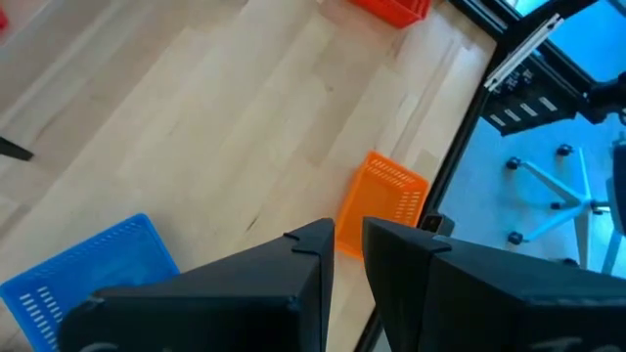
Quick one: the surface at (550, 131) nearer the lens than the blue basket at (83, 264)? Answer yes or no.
No
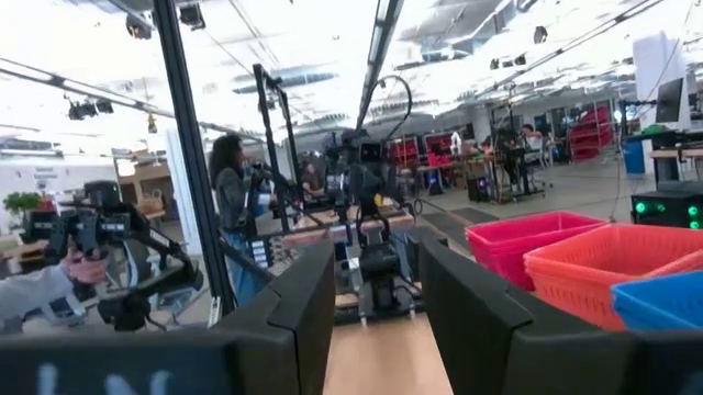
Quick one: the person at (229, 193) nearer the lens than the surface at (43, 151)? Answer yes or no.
Yes
